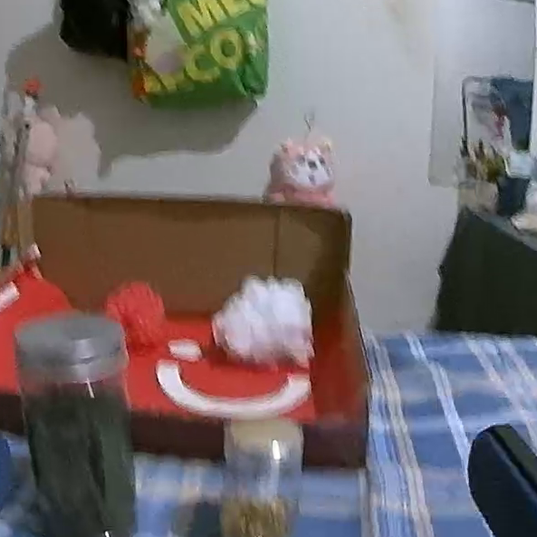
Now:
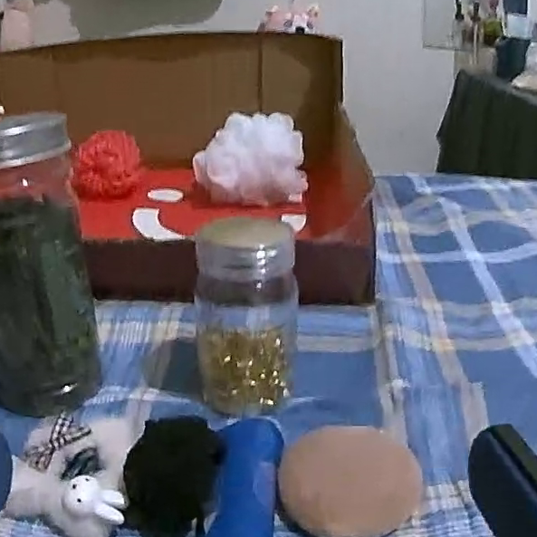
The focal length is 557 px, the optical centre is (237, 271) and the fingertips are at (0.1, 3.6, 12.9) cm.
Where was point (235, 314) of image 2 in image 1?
[250, 486]
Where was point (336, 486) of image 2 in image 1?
out of view
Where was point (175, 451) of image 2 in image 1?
out of view
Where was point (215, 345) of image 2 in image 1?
[233, 511]
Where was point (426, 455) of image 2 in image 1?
out of view
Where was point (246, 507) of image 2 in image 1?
out of view
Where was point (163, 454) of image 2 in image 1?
out of view
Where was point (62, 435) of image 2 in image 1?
out of view
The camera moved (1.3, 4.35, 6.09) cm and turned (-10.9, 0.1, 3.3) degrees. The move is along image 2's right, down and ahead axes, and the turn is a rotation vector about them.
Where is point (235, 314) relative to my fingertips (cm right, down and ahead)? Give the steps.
Same point in image 1: (250, 486)
Lens distortion: too large to triangulate
Estimated depth ≈ 22.1 cm
Right of the camera = (x − centre x) × depth / focal length = (235 − 237) × 22.1 / 557 = -0.1 cm
Down from the camera = (y − centre y) × depth / focal length = (314 − 271) × 22.1 / 557 = 1.7 cm
Offset = (right, down, depth) − fingertips = (-0.1, 1.7, 22.1) − (0.1, 3.6, 12.9) = (-0.2, -1.9, 9.2) cm
Between the fingers? no
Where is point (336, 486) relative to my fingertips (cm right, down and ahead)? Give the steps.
Same point in image 1: out of view, so can't triangulate
Estimated depth ≈ 18.4 cm
Right of the camera ≈ 3.5 cm
Down from the camera ≈ 7.6 cm
Offset = (right, down, depth) − fingertips = (3.5, 7.6, 18.4) − (0.1, 3.6, 12.9) = (3.4, 4.0, 5.5) cm
Between the fingers? no
